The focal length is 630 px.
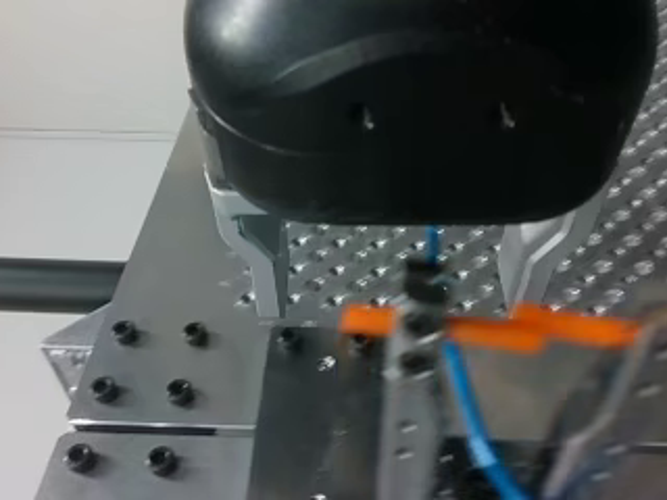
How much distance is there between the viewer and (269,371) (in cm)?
25.6

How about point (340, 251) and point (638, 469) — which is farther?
point (340, 251)

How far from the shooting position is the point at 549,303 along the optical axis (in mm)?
292

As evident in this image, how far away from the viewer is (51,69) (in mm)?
1452

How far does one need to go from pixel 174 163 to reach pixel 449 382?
0.210m

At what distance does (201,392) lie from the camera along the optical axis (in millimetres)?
255

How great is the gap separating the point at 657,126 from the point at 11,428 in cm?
104.1

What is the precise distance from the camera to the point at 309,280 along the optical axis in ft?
0.994

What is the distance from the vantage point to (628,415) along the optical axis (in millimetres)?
246

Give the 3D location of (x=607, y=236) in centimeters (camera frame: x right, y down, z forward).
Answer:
(14.2, -0.7, 32.5)

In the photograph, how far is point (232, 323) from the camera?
0.922 ft

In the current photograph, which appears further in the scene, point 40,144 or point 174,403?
point 40,144

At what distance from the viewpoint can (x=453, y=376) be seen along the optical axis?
10.22 inches

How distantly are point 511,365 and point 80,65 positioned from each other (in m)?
1.412

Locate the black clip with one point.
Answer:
(428, 286)

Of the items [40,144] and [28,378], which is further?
[40,144]

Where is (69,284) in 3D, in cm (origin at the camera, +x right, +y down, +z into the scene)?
(-14.1, 1.9, 34.4)

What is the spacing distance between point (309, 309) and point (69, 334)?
0.373ft
